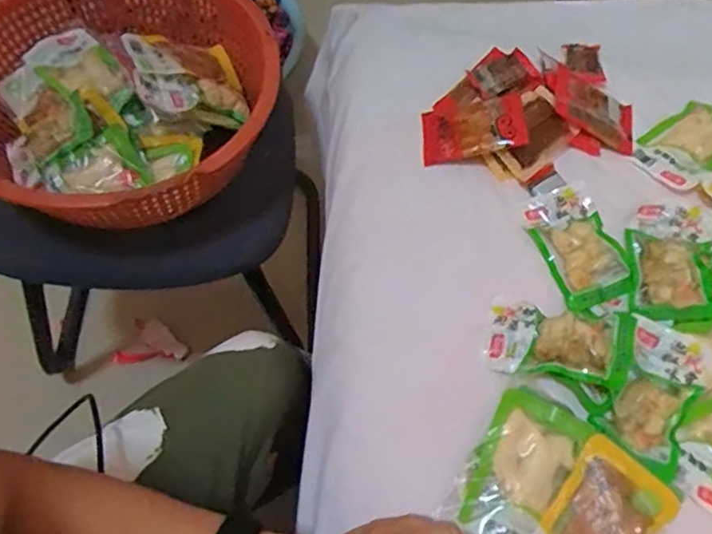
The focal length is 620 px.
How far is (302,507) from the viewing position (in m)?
0.54

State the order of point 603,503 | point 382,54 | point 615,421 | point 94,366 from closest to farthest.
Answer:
point 603,503
point 615,421
point 382,54
point 94,366

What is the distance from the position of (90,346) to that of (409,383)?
756mm

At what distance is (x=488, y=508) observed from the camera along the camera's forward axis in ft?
1.56

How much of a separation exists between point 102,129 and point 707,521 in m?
0.69

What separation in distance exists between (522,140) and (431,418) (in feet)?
0.99

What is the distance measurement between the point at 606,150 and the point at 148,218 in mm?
503

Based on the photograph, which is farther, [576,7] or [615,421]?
[576,7]

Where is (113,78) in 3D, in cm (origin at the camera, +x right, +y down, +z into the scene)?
(-28.8, -22.4, 74.4)

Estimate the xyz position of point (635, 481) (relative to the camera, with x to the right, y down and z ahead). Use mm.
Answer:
(221, 169, 487)

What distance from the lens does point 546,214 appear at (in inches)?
24.77

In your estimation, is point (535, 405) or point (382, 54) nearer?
point (535, 405)

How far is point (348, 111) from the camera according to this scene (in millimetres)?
697

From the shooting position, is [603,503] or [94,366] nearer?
[603,503]

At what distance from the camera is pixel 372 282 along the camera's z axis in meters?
0.60

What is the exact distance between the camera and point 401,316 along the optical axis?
589 millimetres

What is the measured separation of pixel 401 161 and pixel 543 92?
173 mm

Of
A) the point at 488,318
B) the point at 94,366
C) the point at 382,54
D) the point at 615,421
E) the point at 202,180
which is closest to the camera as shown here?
the point at 615,421

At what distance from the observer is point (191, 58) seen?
0.74 m

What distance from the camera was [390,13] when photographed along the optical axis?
29.11 inches

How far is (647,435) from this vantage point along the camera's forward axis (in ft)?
1.69

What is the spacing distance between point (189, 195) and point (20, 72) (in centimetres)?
29.9

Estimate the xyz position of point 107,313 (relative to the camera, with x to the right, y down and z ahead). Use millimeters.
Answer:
(-440, 82, 1106)
